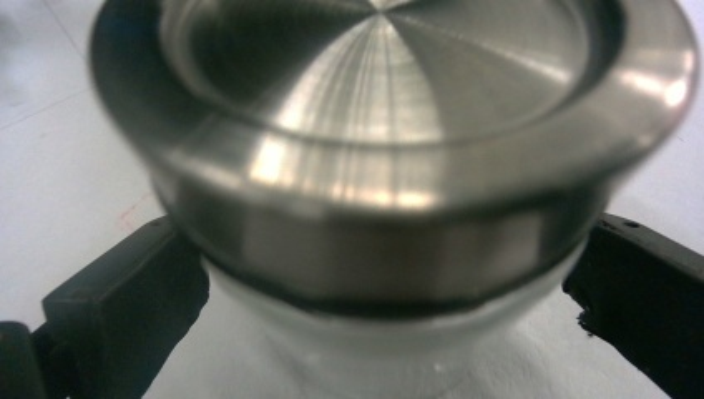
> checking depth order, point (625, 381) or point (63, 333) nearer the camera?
Point (63, 333)
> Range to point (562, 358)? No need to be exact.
5 inches
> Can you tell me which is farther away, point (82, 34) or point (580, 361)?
Point (82, 34)
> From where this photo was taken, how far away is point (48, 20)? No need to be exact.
11 inches
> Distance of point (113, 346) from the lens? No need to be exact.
2 inches
